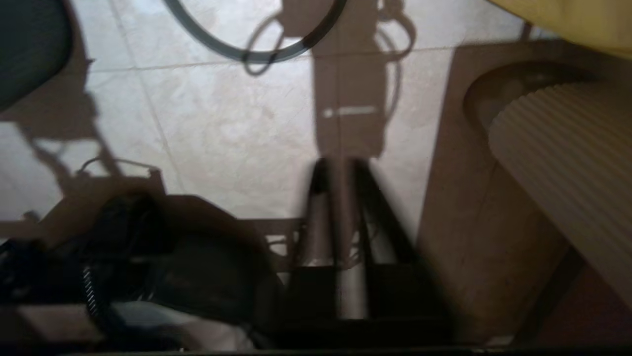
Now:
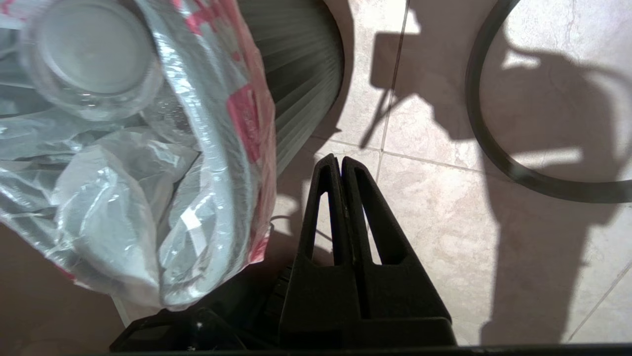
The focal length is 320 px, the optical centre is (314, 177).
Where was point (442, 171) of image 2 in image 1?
[189, 71]
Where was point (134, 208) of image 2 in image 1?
out of view
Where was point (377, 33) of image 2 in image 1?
out of view
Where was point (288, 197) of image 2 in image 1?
[88, 139]
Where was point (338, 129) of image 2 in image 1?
[91, 60]
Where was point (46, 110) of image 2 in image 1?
out of view
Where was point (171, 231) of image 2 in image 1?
out of view
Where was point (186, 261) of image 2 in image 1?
out of view
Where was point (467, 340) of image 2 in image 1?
[289, 210]
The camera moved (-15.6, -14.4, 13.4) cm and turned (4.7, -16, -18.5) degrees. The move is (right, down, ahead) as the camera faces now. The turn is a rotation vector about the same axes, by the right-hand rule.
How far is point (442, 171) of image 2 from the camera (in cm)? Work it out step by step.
Match in image 1: (189, 71)
Lens distortion: small
Without the rotation = (189, 71) rotated by (-4.7, 16, 18.5) degrees = (317, 86)
Parallax in x = 317 - 442 = -125 px
Pixels from centre = 317 - 314 = 3 px
Depth = (focal length * move right - pixels from centre * move ahead) / parallax = (320 * (-15.6) - 3 * 13.4) / (-125) = (-4992 - 40.2) / (-125) = -5032.2 / (-125) = 40.3 cm
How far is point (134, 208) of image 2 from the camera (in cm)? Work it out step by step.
Match in image 1: out of view, so can't triangulate
Depth ≈ 25.0 cm
